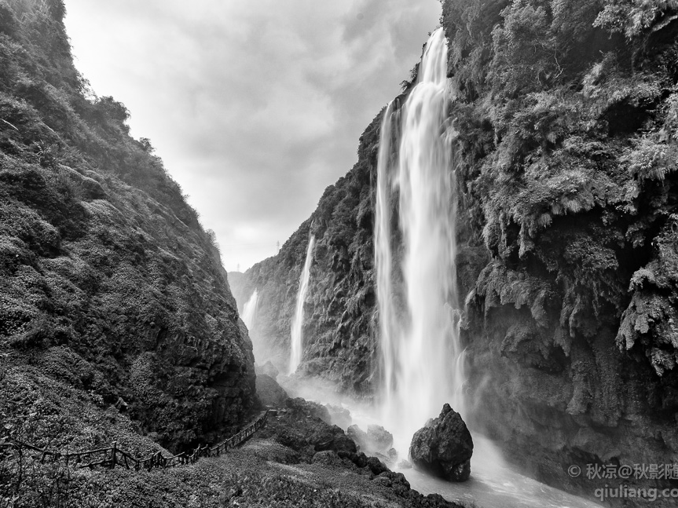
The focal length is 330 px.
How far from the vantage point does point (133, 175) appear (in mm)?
23914

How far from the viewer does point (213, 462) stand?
34.1ft

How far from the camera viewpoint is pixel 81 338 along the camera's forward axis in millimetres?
10542

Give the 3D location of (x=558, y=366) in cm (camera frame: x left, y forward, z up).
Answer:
(-1032, 1624, -532)

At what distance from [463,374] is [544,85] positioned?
17.2 metres

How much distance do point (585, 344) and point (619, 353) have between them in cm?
124

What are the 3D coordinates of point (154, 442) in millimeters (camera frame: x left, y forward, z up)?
(5663, 9966, -5767)

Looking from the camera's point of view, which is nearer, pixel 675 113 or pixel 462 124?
pixel 675 113

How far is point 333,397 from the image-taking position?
33.9 m

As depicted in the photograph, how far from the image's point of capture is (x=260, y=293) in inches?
2835

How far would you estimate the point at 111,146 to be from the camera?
73.8 feet

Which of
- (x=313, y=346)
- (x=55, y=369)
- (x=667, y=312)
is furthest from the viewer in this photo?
(x=313, y=346)

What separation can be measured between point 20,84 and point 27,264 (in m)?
12.1

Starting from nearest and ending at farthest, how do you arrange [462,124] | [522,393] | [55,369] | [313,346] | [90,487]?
1. [90,487]
2. [55,369]
3. [522,393]
4. [462,124]
5. [313,346]

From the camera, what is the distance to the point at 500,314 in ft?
62.2

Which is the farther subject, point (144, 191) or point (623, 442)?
point (144, 191)

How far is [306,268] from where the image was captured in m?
51.5

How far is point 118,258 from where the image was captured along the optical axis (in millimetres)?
14164

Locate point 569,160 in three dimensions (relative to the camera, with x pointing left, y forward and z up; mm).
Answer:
(-10076, 15070, 4093)

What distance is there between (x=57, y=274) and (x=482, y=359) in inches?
841

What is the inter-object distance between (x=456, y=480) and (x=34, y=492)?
16.8 m

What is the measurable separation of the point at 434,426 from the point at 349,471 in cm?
566

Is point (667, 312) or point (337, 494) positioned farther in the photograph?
point (667, 312)
